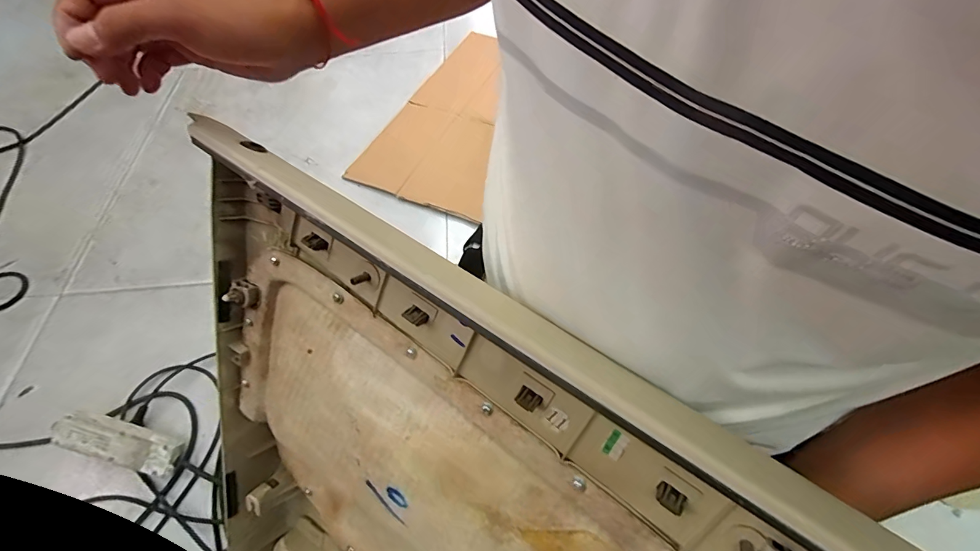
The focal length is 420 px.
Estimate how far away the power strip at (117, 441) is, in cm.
63.8
